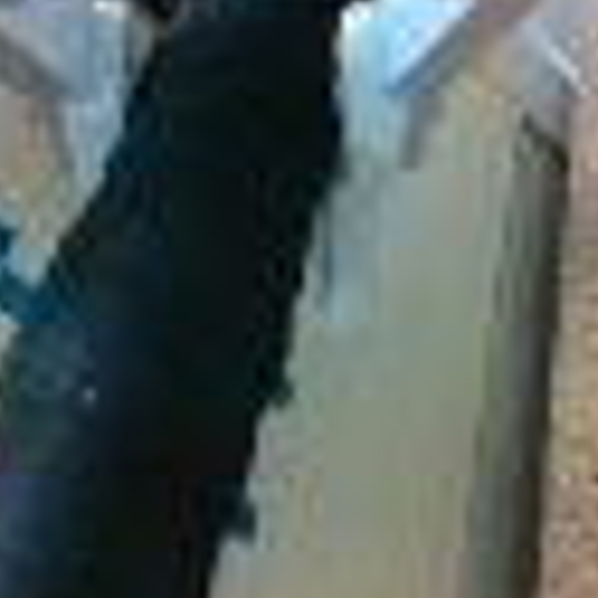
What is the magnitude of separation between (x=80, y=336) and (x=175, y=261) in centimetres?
1.6

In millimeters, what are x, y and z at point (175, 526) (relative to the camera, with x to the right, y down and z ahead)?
(-14, 26, 115)

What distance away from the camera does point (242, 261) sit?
133mm

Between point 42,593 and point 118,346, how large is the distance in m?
0.029

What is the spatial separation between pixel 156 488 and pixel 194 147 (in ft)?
0.162

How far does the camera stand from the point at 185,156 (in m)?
0.138

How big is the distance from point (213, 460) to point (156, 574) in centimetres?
1.5

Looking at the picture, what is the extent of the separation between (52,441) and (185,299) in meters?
0.024

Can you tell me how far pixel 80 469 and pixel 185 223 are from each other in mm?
36

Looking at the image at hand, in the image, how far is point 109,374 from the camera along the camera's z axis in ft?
0.385

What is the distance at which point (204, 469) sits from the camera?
0.393ft

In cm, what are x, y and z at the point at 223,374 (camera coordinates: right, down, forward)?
(-1.0, 1.0, 12.5)

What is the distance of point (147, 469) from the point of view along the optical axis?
0.114 metres

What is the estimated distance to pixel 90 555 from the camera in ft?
0.354

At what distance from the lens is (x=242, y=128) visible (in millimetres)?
142

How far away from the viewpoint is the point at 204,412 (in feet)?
0.398

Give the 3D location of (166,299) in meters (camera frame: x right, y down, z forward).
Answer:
(-0.017, 0.000, 0.124)

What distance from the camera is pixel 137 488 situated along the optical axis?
11.2cm
